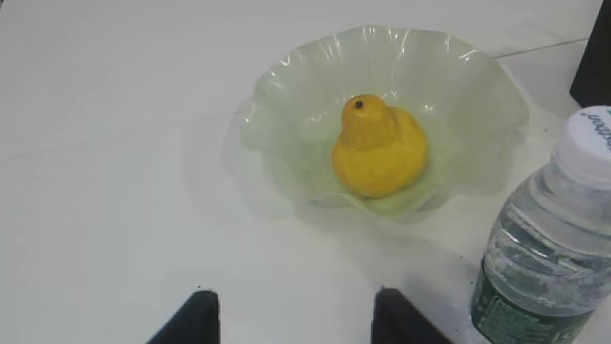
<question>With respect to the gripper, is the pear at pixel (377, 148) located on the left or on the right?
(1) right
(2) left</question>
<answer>1</answer>
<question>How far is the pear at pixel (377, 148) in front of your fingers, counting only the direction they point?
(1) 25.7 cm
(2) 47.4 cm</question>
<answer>1</answer>
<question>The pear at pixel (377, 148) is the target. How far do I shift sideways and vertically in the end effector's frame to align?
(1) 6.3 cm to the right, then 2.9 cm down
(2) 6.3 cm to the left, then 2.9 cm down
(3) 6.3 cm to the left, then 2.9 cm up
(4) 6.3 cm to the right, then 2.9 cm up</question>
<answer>1</answer>
